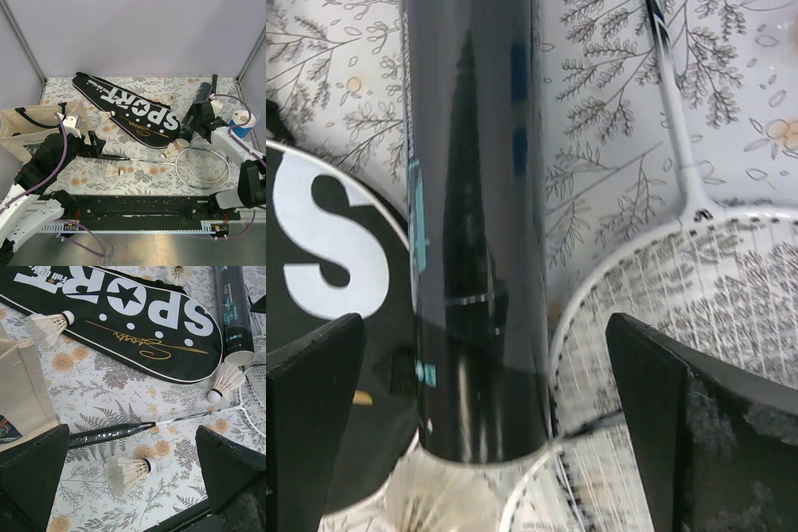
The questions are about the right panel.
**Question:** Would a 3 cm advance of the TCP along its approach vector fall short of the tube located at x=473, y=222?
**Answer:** Yes

